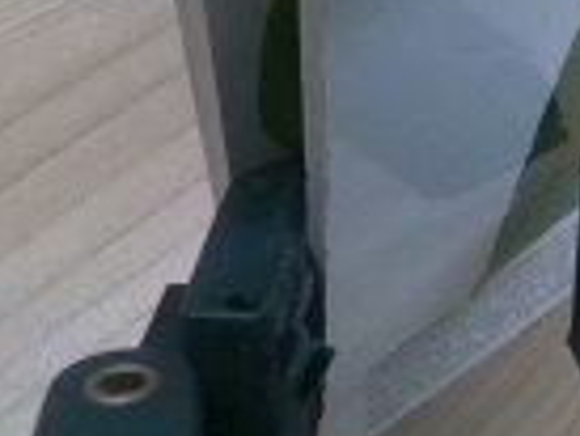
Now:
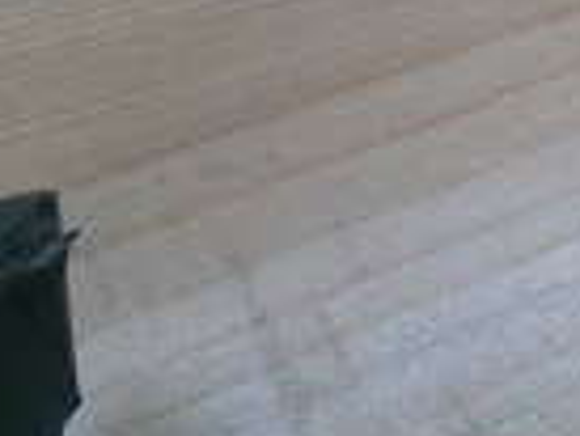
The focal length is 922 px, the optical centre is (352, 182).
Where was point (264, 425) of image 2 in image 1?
out of view
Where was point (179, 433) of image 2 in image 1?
out of view
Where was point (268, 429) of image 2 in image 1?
out of view
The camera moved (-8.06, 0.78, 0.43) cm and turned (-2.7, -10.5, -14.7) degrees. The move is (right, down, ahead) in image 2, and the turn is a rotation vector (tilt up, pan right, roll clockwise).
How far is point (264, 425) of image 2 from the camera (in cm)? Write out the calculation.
Same point in image 1: out of view, so can't triangulate
Estimated depth ≈ 12.3 cm
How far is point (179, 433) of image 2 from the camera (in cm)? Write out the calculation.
Same point in image 1: out of view, so can't triangulate
Estimated depth ≈ 12.2 cm
